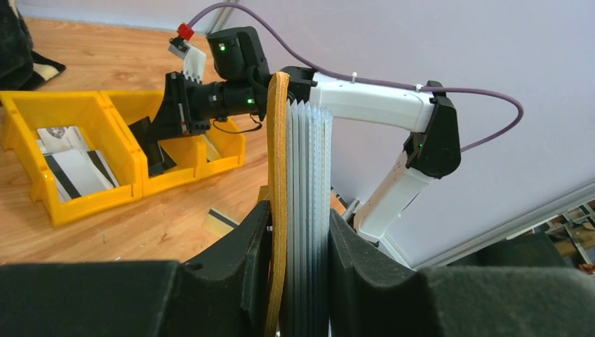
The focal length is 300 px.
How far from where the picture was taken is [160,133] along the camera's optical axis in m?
0.501

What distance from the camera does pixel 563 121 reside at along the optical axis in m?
0.679

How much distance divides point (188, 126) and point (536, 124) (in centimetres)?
76.5

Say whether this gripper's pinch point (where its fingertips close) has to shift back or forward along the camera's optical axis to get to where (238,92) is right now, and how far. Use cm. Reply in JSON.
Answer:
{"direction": "forward", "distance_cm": 30.9}

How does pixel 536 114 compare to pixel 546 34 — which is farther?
pixel 536 114

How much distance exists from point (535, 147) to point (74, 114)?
954 mm

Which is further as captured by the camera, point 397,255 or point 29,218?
point 397,255

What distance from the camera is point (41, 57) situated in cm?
52.8

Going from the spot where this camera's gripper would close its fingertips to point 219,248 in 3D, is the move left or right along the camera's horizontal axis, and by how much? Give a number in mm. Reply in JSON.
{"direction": "left", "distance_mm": 24}

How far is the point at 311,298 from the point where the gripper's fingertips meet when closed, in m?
0.055

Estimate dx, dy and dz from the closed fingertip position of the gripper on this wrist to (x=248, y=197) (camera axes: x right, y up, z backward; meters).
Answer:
(-0.121, -0.039, -0.523)

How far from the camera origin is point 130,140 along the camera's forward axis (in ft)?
1.529

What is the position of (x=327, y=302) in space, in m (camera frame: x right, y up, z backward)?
(0.008, -0.045, -0.104)

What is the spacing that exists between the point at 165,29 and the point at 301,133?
0.914 metres

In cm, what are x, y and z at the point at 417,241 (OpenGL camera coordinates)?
(35.2, -21.3, -92.6)

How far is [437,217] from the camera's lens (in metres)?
0.878

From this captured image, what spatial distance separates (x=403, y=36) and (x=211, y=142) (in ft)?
1.807

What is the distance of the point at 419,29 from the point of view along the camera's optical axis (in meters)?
0.751

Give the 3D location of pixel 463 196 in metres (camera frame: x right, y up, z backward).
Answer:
(0.441, -0.068, -0.828)

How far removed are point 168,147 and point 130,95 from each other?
0.114 meters

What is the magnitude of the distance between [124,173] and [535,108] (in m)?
0.863

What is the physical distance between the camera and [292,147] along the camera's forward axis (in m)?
0.098

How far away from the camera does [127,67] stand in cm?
65.7

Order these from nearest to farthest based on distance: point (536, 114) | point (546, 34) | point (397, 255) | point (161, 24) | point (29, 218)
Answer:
point (29, 218)
point (546, 34)
point (536, 114)
point (161, 24)
point (397, 255)

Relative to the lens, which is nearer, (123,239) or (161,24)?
(123,239)

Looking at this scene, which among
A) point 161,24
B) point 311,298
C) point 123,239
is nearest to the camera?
point 311,298

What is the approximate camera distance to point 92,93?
0.471 metres
